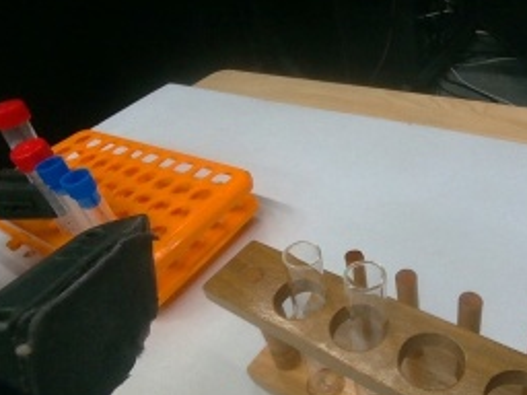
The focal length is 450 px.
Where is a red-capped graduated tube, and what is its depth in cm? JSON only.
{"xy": [7, 114], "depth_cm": 25.7}
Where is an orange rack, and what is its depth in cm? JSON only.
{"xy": [192, 194], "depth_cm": 33.4}
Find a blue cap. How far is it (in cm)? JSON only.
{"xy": [77, 182], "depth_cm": 25.2}
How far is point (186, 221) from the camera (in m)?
0.306
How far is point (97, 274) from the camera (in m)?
0.068
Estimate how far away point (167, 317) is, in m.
0.306
